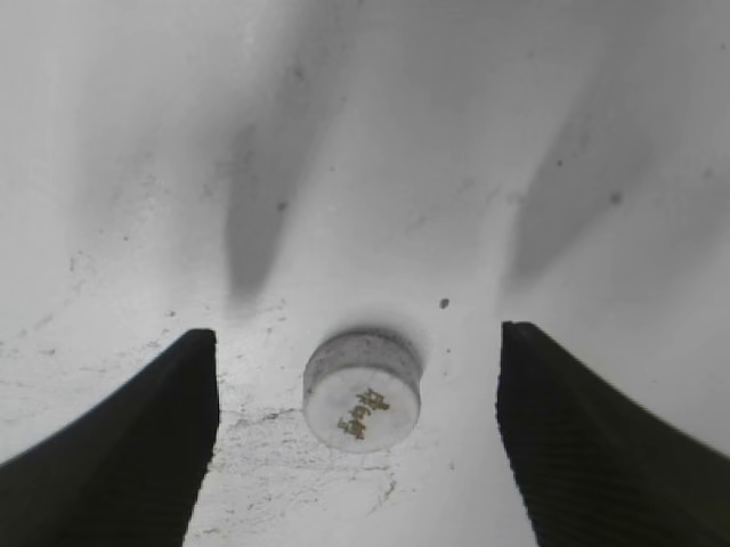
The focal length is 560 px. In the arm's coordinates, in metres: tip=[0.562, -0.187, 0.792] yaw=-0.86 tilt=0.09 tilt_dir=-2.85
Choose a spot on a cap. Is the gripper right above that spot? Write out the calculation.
Cap: at (363, 391)
Going straight down, the gripper lands at: (363, 330)
Gap right in the image ≈ 0.000 m
Gap up in the image ≈ -0.012 m
Image right, in the arm's axes = (cos(yaw), sin(yaw)) = (cos(-0.86), sin(-0.86)) = (0.652, -0.758)
Image up, in the arm's axes = (-sin(yaw), cos(yaw)) = (0.758, 0.652)
Move = gap right × image right + gap up × image up = 0.000 × (0.652, -0.758) + (-0.012) × (0.758, 0.652) = (-0.009, -0.008) m
New position = tip + move = (0.562, -0.187) + (-0.009, -0.008) = (0.553, -0.195) m
Length of the move = √((-0.009)² + (-0.008)²) = 0.012 m
Lined up (within 0.02 m)? 0.012 < 0.02, so yes
